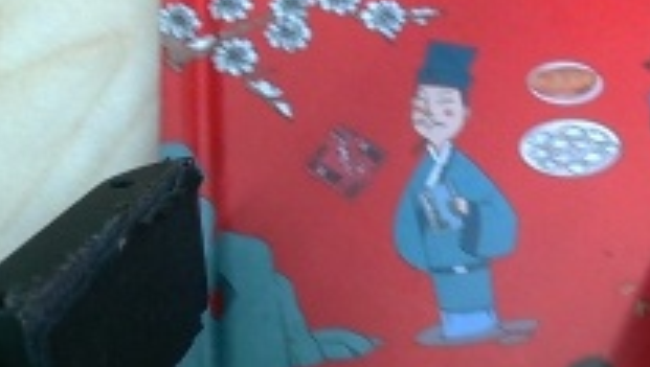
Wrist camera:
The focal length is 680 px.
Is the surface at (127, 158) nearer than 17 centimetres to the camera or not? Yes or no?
yes
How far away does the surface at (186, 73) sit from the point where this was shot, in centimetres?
11.4 centimetres.
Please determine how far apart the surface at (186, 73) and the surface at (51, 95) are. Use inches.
I'd say 1.1 inches.
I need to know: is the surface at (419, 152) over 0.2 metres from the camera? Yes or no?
no
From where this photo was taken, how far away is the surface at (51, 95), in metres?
It's 0.126 metres away.
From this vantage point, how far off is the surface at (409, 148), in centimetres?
Maybe 10.1 centimetres.
